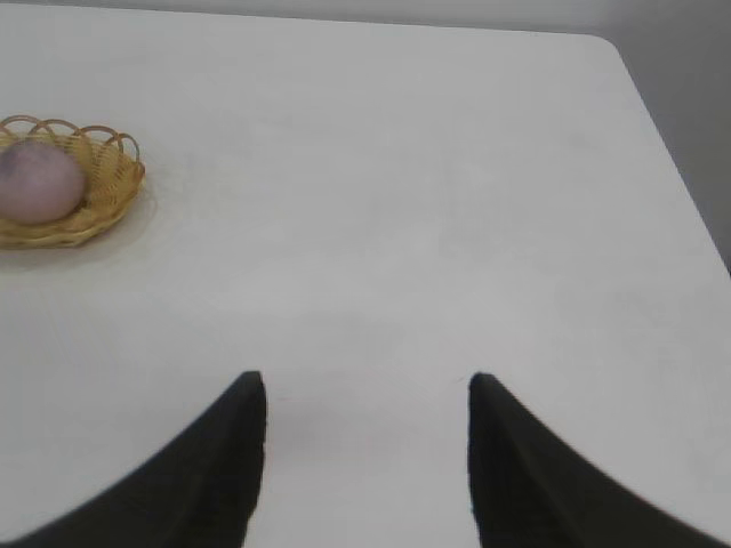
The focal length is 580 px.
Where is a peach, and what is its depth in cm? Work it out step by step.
Location: (38, 179)
Opposite edges: (42, 143), (42, 223)
Size in pixels = 223 - 143 = 80 px
True size: about 6.0 cm
Depth = focal length * true size / size in pixels = 580 * 6.0 / 80 = 43.5 cm
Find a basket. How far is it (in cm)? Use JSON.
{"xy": [115, 179], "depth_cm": 47.3}
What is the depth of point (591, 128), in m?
0.580
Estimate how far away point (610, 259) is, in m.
0.466
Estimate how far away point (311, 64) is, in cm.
62.1
